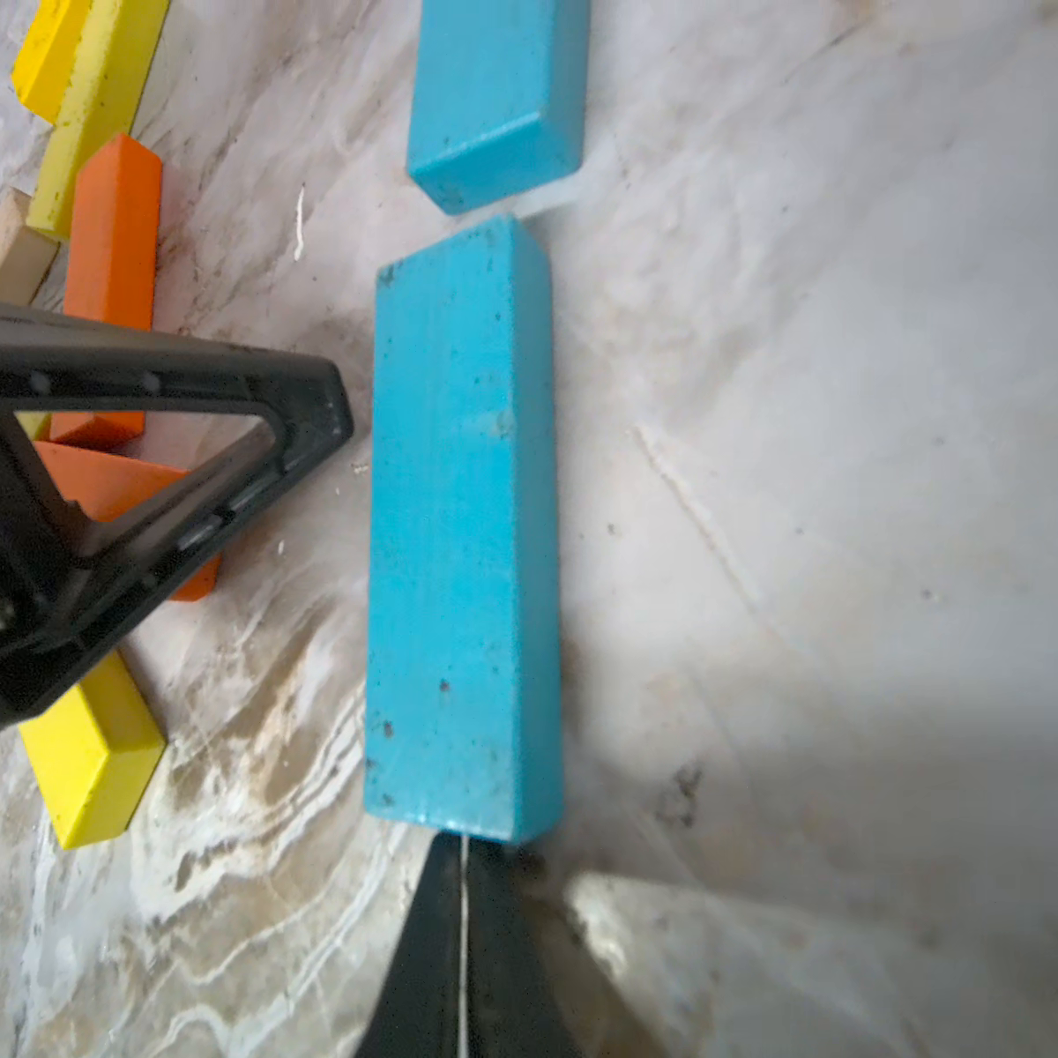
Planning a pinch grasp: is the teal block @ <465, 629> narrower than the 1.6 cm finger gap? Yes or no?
No.

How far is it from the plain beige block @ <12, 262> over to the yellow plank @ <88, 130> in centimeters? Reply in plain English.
The distance separating the plain beige block @ <12, 262> and the yellow plank @ <88, 130> is roughly 6.2 cm.

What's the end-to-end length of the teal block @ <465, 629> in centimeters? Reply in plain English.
The overall length of the teal block @ <465, 629> works out to 8.6 cm.

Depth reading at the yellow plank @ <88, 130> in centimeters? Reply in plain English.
The yellow plank @ <88, 130> appears at a camera distance of 20.3 cm.

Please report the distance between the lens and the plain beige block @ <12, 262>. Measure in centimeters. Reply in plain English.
By my estimate, the plain beige block @ <12, 262> is 23.0 cm from the camera.

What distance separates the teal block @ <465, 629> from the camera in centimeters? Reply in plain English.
The teal block @ <465, 629> appears at a camera distance of 8.7 cm.

